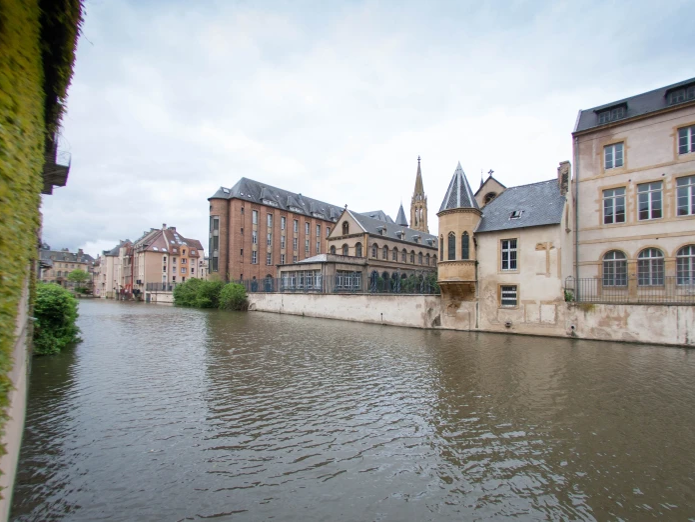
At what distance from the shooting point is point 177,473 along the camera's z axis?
5.37 m

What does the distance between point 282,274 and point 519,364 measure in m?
33.0

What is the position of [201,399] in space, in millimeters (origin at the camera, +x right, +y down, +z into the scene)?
(-3557, 3358, 8747)

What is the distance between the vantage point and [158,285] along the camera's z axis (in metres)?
65.8

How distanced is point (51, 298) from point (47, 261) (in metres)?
17.8

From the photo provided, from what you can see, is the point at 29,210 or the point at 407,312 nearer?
the point at 29,210

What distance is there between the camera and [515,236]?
22.1 meters

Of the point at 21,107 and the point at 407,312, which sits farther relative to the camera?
the point at 407,312

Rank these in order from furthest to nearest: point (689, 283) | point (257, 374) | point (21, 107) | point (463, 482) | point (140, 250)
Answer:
point (140, 250), point (689, 283), point (257, 374), point (463, 482), point (21, 107)

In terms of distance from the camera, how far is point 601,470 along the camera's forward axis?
5.82m

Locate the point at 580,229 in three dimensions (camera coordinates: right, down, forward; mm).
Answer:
(14754, -1989, 23649)

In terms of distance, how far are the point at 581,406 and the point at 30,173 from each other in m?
11.5

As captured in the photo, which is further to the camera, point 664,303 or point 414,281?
point 414,281

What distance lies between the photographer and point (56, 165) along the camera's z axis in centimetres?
1122

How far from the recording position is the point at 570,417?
801cm

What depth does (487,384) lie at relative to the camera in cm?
1048

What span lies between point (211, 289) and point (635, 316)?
41.3 metres

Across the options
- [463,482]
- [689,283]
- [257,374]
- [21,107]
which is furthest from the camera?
[689,283]

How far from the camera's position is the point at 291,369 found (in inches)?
470

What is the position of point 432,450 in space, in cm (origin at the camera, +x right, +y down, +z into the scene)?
(148, 329, 640)

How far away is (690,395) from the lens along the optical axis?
9.75 metres

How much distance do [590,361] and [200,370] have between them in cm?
1403

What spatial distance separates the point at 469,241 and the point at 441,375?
13.5 metres
